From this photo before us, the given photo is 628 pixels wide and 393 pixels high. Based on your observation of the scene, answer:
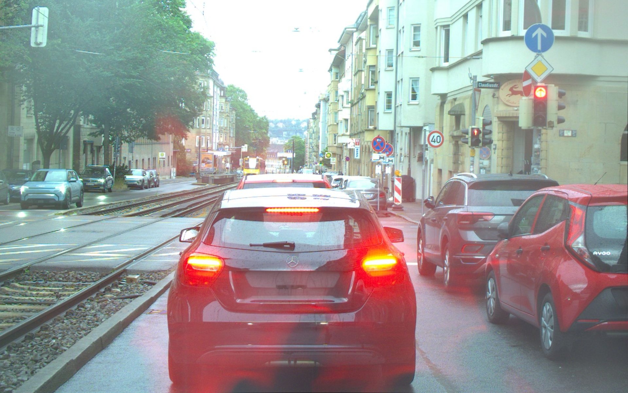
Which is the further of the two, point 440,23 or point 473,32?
point 440,23

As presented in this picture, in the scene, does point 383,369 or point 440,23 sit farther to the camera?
point 440,23

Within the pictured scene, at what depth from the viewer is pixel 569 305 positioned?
8991 mm

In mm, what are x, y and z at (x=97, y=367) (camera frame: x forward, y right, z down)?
(8844, -1692, 1370)

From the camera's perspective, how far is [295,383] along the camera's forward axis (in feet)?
24.8

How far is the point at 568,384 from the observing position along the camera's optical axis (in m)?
8.72

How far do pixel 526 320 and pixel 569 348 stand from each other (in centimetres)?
135

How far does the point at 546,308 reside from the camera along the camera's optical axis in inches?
383

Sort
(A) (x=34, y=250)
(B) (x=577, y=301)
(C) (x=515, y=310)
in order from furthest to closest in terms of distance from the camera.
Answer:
(A) (x=34, y=250), (C) (x=515, y=310), (B) (x=577, y=301)

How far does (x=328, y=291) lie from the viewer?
24.8 feet

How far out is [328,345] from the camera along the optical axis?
755cm

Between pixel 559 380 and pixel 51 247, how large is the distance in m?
14.1

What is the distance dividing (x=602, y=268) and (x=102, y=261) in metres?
10.6

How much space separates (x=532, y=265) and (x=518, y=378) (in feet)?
5.53

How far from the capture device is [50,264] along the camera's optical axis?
17.5 meters

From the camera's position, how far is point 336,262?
7.57 metres

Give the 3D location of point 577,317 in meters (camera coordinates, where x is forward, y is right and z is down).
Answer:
(8.97, 2.12, 0.99)

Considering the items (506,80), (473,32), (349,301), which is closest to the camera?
(349,301)

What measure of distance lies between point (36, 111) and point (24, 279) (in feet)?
177

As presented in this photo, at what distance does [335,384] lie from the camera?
7597 millimetres

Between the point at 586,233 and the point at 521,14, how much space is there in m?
26.0

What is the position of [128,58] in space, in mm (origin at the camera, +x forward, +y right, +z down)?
(54750, -8950, -6475)

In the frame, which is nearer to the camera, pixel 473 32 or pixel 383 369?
pixel 383 369
